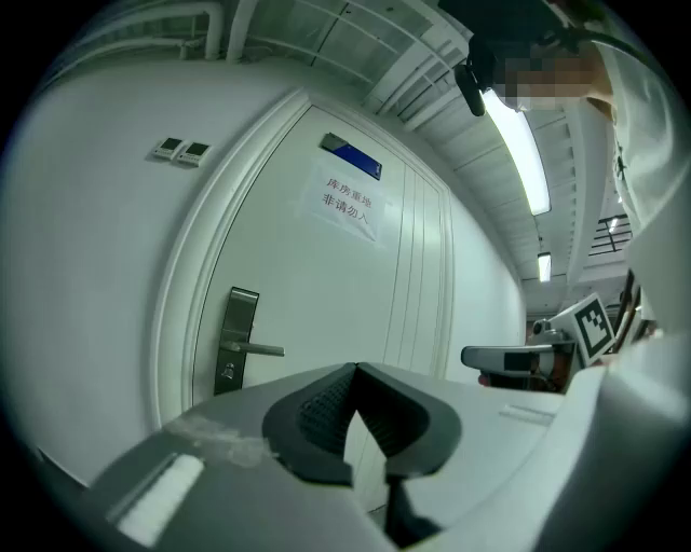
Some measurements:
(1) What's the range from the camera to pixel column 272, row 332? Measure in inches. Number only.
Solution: 15.8
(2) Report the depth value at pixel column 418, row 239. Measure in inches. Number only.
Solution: 28.0
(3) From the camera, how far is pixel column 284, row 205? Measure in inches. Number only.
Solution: 17.8
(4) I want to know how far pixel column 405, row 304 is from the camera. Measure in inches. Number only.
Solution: 24.6
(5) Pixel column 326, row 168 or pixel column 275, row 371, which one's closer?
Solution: pixel column 275, row 371
